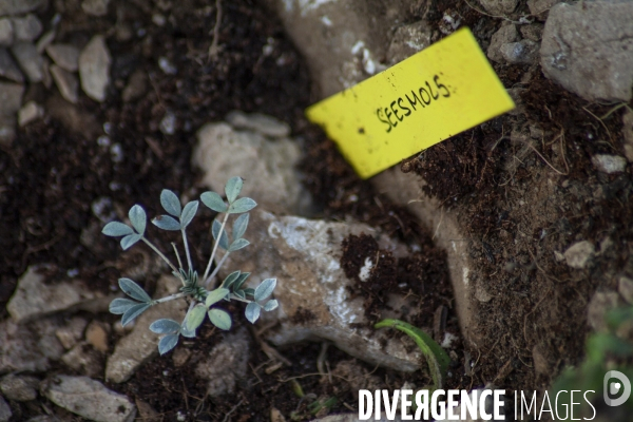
Please tell me the depth of the plant stem at column 215, row 245 as seen from the camera. I need it in mm. A rough figure will do. Digits only.
226

How much distance separates the camera from the grey-green foliage? I need it in mm. A rough figure will do. Digits only.
227

Check whether the distance from the camera to the green grass blade at column 426, row 348 exceeds 90 mm. (yes/no)
Yes

